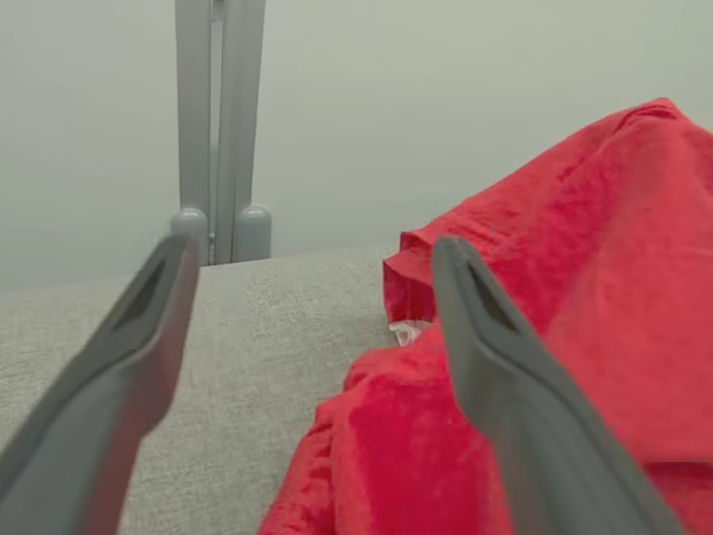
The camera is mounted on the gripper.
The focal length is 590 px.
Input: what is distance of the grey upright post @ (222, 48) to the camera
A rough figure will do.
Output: It's about 0.53 m away.
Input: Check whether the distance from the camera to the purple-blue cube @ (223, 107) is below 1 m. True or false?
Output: There isn't a purple-blue cube in this view.
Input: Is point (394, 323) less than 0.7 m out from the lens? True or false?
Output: true
